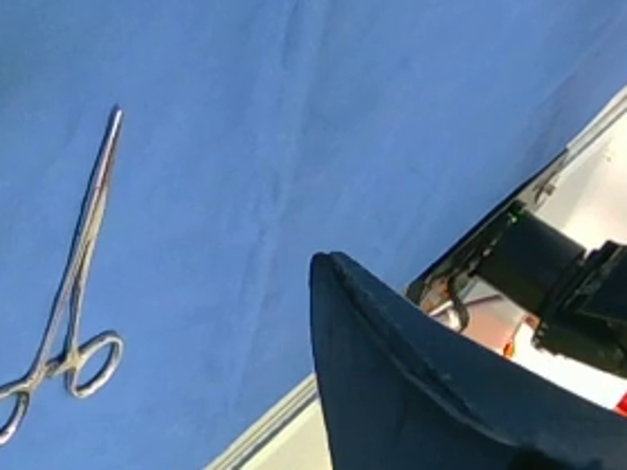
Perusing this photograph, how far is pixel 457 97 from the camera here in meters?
0.439

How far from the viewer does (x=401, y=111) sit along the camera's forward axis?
0.390 metres

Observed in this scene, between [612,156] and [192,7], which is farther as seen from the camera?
[612,156]

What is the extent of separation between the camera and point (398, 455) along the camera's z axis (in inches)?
3.86

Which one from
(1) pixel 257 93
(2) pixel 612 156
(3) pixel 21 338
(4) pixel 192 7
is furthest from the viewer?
(2) pixel 612 156

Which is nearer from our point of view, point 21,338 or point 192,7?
point 192,7

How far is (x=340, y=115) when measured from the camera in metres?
0.343

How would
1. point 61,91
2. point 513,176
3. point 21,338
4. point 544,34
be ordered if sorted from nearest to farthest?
point 61,91 < point 21,338 < point 544,34 < point 513,176

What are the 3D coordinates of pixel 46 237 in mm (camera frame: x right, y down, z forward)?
(-74, 1, 237)

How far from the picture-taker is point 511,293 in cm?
66.0

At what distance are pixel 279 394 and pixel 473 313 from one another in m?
0.256

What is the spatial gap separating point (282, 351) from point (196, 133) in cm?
21.4

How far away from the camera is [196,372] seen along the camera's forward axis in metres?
0.384

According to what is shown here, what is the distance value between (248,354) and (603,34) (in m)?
0.329

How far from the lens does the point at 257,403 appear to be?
18.88 inches

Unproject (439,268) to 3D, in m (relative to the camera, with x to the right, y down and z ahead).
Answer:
(0.081, 0.021, 0.615)

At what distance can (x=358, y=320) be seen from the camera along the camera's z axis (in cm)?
11.6

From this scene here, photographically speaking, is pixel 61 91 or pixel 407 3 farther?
pixel 407 3

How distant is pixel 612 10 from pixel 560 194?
0.922ft

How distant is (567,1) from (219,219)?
0.877ft

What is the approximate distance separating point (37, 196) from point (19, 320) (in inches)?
1.87

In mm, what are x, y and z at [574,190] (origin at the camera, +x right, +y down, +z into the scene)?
(239, -44, 871)

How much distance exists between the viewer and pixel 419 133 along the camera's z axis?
0.424m
